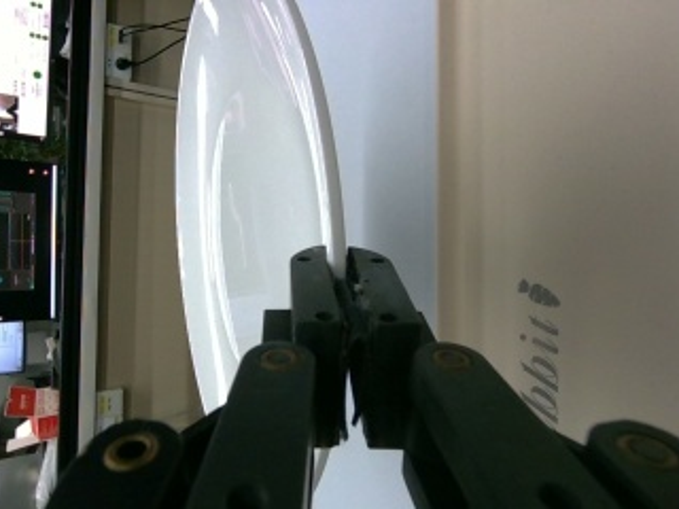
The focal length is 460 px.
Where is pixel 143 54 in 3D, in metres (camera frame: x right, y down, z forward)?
(-0.635, -0.650, 1.436)

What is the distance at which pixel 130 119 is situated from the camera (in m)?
1.44

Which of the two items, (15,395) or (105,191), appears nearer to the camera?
(105,191)

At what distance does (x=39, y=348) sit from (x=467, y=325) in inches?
171.61

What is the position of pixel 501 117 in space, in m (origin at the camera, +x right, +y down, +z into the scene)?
(0.078, -0.066, 0.230)

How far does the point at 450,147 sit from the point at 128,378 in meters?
1.46

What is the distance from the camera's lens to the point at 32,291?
5.212 ft

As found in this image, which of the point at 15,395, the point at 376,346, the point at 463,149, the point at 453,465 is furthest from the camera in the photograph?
the point at 15,395

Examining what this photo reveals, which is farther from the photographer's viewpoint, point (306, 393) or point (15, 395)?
point (15, 395)

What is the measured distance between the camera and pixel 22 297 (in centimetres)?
157.3

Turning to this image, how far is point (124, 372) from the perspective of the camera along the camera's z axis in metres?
1.41

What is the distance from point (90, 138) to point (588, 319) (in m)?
1.44

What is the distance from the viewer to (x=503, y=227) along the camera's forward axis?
8.96 inches

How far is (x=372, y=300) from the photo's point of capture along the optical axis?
8.8 centimetres

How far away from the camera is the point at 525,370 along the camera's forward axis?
0.707ft

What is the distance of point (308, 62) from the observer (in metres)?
0.11

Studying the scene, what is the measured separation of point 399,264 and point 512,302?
8.0cm

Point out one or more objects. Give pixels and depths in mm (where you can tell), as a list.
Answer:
- tray [590, 160]: 196 mm
- plate [253, 213]
